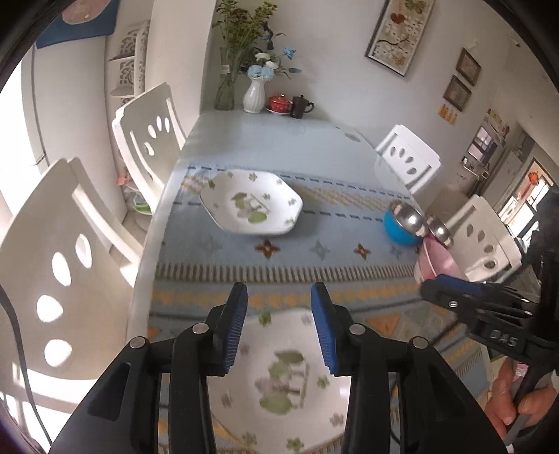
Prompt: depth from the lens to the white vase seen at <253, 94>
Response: 76 centimetres

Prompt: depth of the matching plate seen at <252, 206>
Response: 42 centimetres

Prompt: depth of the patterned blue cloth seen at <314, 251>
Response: 39 centimetres

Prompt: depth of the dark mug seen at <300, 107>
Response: 86 centimetres

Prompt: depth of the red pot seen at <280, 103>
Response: 82 centimetres

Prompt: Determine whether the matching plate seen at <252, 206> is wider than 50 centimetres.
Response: No

